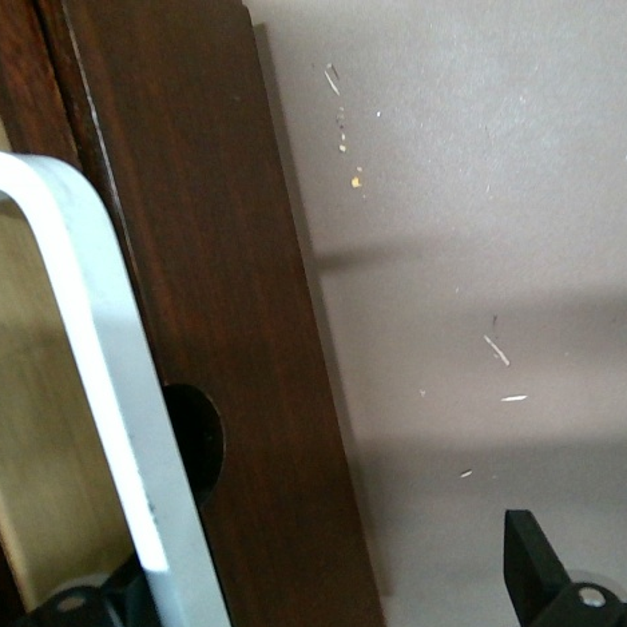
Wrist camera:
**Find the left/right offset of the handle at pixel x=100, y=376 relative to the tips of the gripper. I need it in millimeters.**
left 47

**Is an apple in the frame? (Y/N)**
N.

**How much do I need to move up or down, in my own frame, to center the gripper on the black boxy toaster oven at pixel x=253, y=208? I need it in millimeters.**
No black boxy toaster oven in this image.

